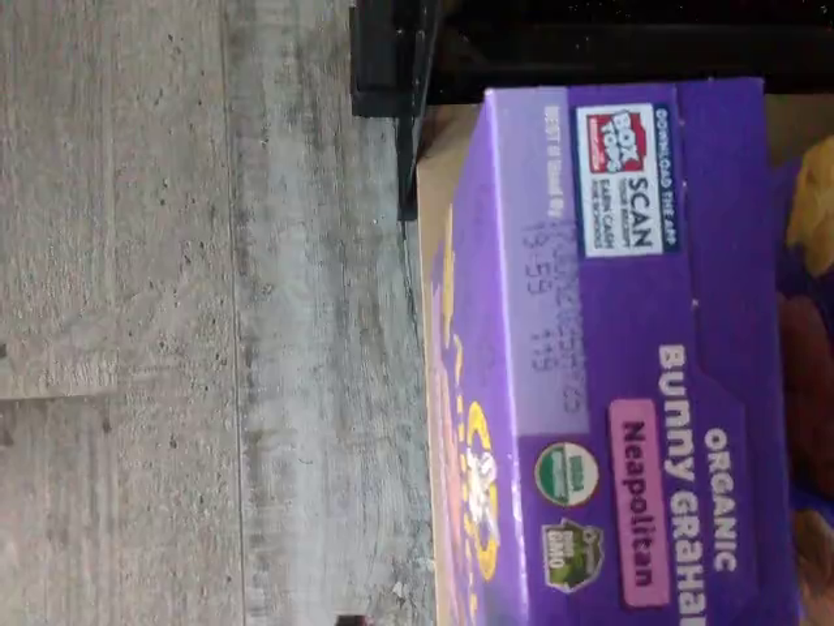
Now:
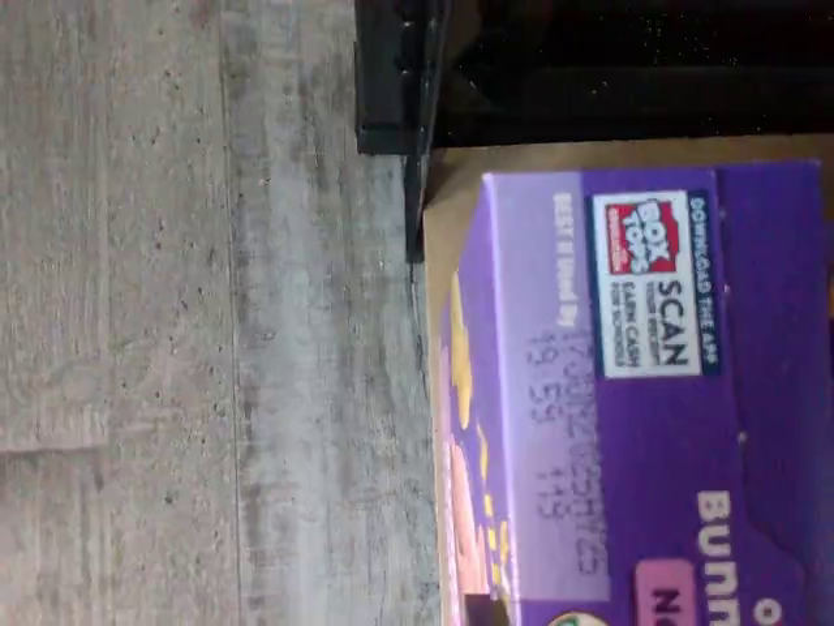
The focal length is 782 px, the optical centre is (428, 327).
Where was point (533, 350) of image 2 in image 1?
[528, 235]
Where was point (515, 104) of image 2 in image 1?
[504, 63]
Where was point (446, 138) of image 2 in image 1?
[438, 95]
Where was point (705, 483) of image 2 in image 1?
[665, 338]
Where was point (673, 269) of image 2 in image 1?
[641, 168]
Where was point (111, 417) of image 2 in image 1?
[118, 366]
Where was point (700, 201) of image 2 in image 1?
[663, 112]
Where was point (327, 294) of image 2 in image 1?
[323, 249]
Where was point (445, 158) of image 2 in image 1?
[436, 115]
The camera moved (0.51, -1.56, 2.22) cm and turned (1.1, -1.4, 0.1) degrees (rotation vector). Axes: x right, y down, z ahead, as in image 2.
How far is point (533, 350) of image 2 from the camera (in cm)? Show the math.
Match in image 1: (528, 235)
Lens distortion: small
Without the rotation = (528, 235) rotated by (-1.1, 1.4, -0.1) degrees = (547, 250)
Shift in y = 250 - 350 = -100 px
Pixels from centre = 250 - 327 = -77 px
Depth = (focal length * move down - pixels from centre * move ahead) / shift = (782 * (-1.56) - (-77) * 2.22) / (-100) = (-1219.92 - (-170.94)) / (-100) = -1048.98 / (-100) = 10.5 cm
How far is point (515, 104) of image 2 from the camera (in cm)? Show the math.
Match in image 1: (504, 63)
Lens distortion: small
Without the rotation = (504, 63) rotated by (-1.1, 1.4, -0.1) degrees = (522, 79)
Shift in y = 79 - 104 = -25 px
Pixels from centre = 79 - 327 = -248 px
Depth = (focal length * move down - pixels from centre * move ahead) / shift = (782 * (-1.56) - (-248) * 2.22) / (-25) = (-1219.92 - (-550.56)) / (-25) = -669.36 / (-25) = 26.8 cm
